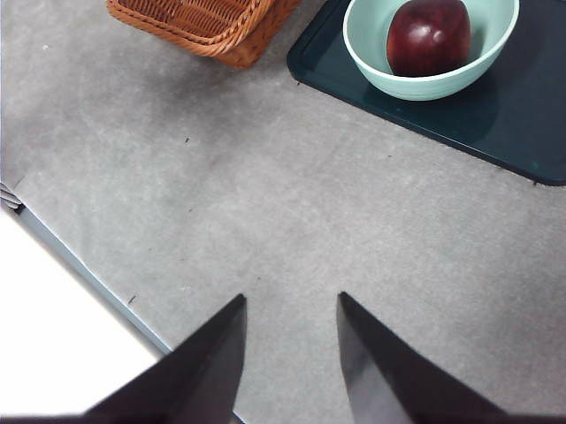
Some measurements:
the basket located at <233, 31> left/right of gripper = left
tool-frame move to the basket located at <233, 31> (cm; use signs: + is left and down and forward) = 4.9, -9.2, 27.1
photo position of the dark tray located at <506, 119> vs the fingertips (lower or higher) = higher
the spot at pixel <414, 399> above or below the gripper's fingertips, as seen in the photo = below
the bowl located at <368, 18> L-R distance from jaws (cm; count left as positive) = -6.4
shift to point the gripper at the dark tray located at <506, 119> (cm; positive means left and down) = -16.2, -2.7
